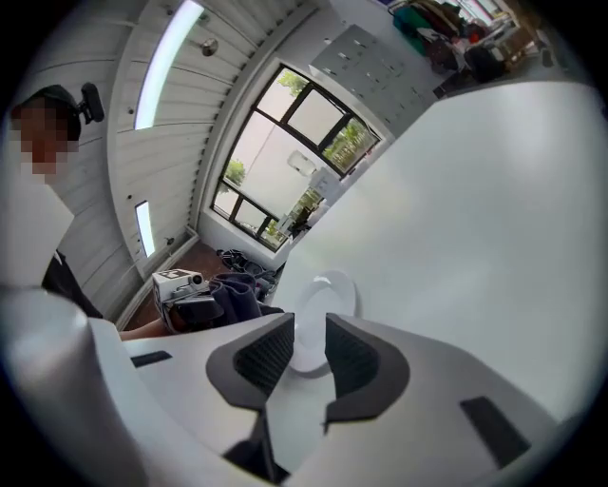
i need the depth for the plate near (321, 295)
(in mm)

259

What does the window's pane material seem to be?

Clear glass

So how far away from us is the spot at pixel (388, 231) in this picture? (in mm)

205

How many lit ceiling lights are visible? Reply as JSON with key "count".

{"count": 2}

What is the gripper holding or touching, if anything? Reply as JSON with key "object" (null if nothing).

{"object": "white plate"}

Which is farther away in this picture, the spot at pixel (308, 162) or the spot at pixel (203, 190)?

spot at pixel (203, 190)

